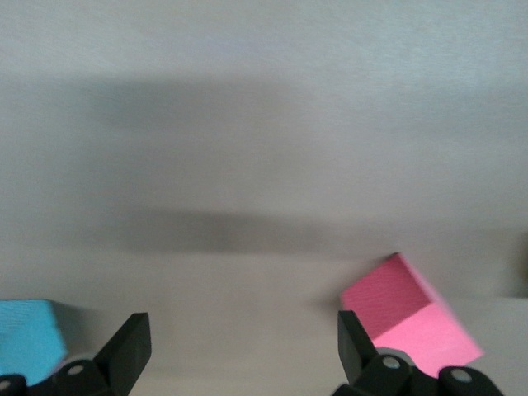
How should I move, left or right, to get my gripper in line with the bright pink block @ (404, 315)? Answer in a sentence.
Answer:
The bright pink block @ (404, 315) is positioned to the gripper's right.
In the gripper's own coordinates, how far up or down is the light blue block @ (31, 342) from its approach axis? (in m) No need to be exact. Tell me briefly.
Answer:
It's 0.07 meters down.
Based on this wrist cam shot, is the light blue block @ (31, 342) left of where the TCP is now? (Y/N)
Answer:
Y
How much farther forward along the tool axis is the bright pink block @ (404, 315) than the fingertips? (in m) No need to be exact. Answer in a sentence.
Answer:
The along-axis distance from the fingertips to the bright pink block @ (404, 315) works out to 0.04 meters.
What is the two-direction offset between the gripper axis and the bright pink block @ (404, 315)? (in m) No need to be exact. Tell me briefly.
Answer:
Move 0.10 meters right and 0.02 meters down.
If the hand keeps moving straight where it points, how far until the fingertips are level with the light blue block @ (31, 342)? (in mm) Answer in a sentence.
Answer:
Projected onto the approach axis, the distance from the fingertips to the light blue block @ (31, 342) comes to 89 millimeters.
